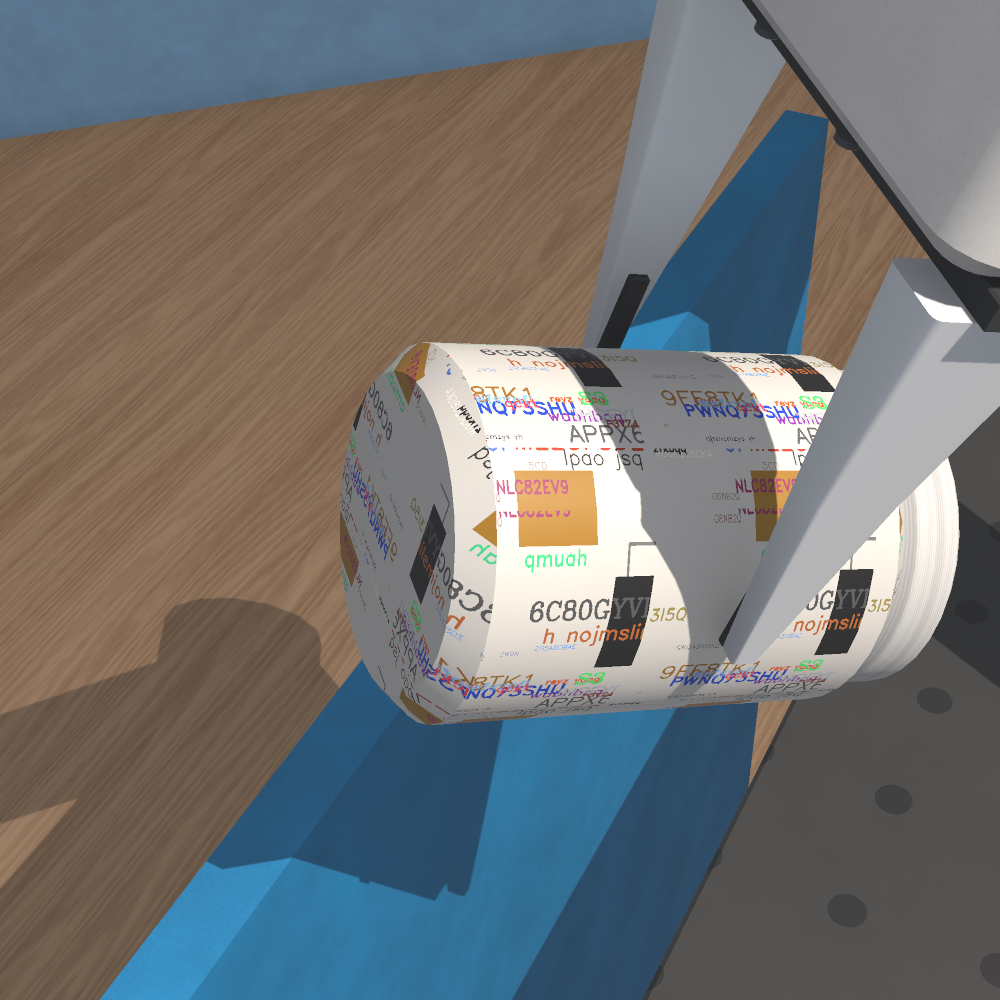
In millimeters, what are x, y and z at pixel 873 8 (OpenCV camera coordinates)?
(59, -78, 260)

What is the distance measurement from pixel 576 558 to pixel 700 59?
10.3 cm

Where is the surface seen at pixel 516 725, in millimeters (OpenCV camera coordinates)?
(6, 79, 576)

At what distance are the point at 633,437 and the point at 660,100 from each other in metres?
0.070

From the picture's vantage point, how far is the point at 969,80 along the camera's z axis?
0.239m

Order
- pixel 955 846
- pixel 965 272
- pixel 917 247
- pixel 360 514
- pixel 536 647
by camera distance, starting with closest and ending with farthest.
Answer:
pixel 965 272, pixel 536 647, pixel 360 514, pixel 955 846, pixel 917 247

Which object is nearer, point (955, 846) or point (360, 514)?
point (360, 514)

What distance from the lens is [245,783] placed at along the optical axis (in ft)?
5.227

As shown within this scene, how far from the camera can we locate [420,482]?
325 mm

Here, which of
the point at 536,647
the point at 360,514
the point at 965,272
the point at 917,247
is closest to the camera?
the point at 965,272

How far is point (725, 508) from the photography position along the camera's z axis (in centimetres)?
32.7

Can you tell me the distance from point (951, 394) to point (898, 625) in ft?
0.324

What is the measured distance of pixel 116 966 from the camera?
1445mm

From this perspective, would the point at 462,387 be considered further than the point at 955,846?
No

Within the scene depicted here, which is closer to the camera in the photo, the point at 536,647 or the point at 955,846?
the point at 536,647

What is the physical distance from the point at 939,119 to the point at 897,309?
0.030 metres

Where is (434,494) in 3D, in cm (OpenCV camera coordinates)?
(-1.3, -0.1, 31.8)

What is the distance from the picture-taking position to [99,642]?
5.704 feet

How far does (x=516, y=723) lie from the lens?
1.886 feet

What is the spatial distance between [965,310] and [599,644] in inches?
4.05

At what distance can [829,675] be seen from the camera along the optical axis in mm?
356

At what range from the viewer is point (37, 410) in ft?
6.685

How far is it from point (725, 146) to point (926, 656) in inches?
13.78
